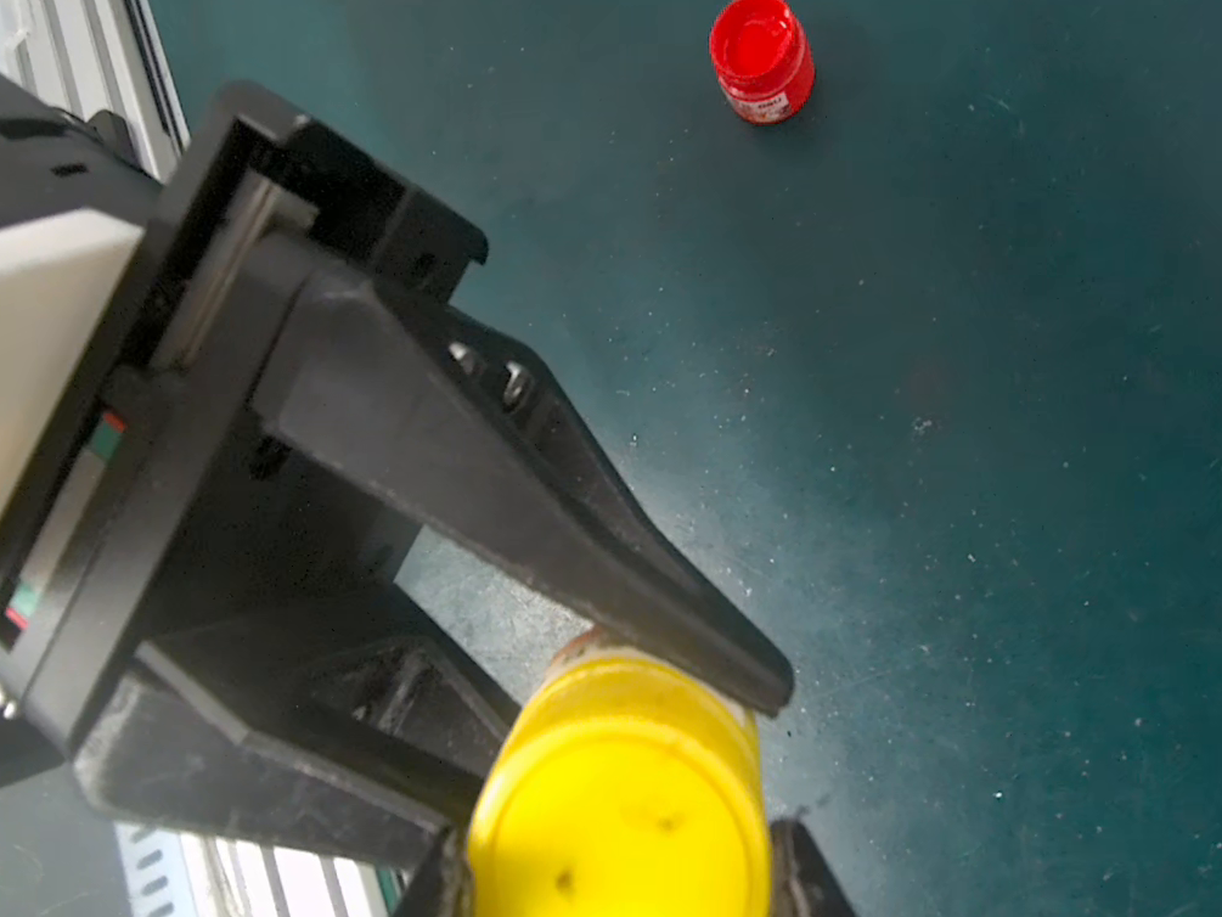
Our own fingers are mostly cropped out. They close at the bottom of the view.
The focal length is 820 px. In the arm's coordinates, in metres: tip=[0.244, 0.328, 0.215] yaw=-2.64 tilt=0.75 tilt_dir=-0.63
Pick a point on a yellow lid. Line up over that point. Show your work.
Yellow lid: pixel (618, 895)
Spot straight below the gripper: (604, 874)
Error right in the image ≈ 0.005 m
Error up in the image ≈ 0.002 m
Image right, in the arm's axes = (cos(yaw), sin(yaw)) = (cos(-2.64), sin(-2.64)) = (-0.877, -0.481)
Image up, in the arm's axes = (-sin(yaw), cos(yaw)) = (0.481, -0.877)
Move = error right · image right + error up · image up = 0.005 · (-0.877, -0.481) + 0.002 · (0.481, -0.877) = (-0.003, -0.004) m
Target = tip + move = (0.244, 0.328) + (-0.003, -0.004) = (0.241, 0.324) m
Distance to move = √((-0.003)² + (-0.004)²) = 0.005 m
Lined up before moving (within 0.02 m)? 0.005 < 0.02, so yes
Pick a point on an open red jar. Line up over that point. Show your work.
Open red jar: pixel (762, 57)
Spot straight below the gripper: (604, 874)
Error right in the image ≈ -0.008 m (measured parallel to the ground, though from here the point appears right of the landing spot)
Error up in the image ≈ 0.204 m
Image right, in the arm's axes = (cos(yaw), sin(yaw)) = (cos(-2.64), sin(-2.64)) = (-0.877, -0.481)
Image up, in the arm's axes = (-sin(yaw), cos(yaw)) = (0.481, -0.877)
Move = error right · image right + error up · image up = -0.008 · (-0.877, -0.481) + 0.204 · (0.481, -0.877) = (0.105, -0.175) m
Target = tip + move = (0.244, 0.328) + (0.105, -0.175) = (0.349, 0.153) m
Distance to move = √(0.105² + (-0.175)²) = 0.204 m
Lined up before moving (within 0.02 m)? 0.204 ≥ 0.02, so no
